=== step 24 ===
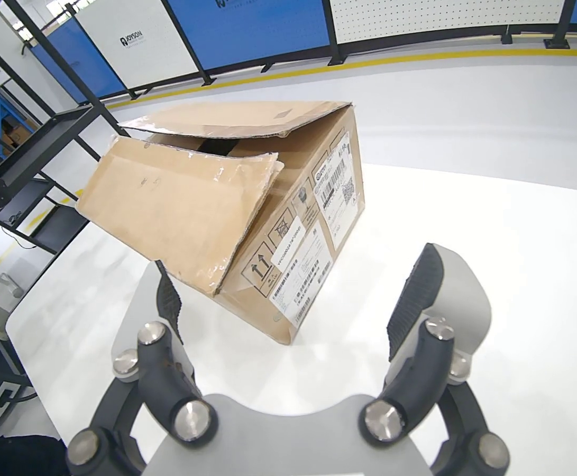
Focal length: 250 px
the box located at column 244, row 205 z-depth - 0.202 m
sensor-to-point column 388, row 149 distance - 1.304 m
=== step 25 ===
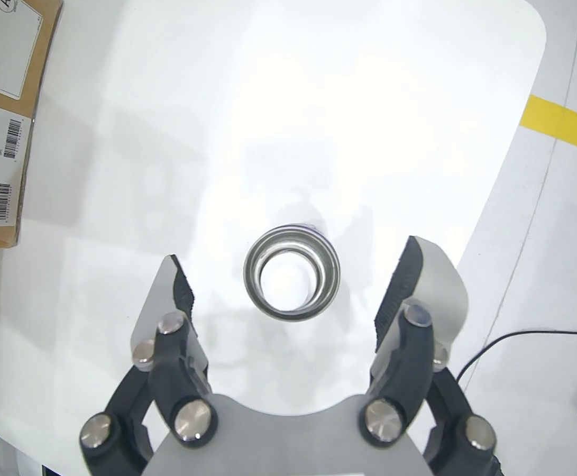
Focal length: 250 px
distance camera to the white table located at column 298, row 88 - 0.190 m
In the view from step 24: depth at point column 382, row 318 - 0.288 m
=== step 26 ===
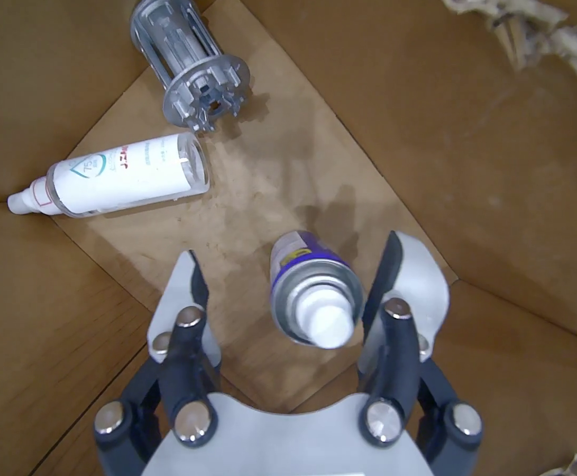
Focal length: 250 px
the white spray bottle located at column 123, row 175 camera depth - 0.160 m
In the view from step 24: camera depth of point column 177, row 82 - 3.039 m
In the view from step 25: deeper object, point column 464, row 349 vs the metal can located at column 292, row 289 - Point column 464, row 349
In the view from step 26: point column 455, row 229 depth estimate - 0.159 m
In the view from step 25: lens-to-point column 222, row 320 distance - 0.223 m
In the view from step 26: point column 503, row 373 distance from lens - 0.141 m
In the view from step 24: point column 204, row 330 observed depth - 0.356 m
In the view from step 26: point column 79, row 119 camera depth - 0.172 m
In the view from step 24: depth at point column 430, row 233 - 0.322 m
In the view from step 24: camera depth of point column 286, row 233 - 0.234 m
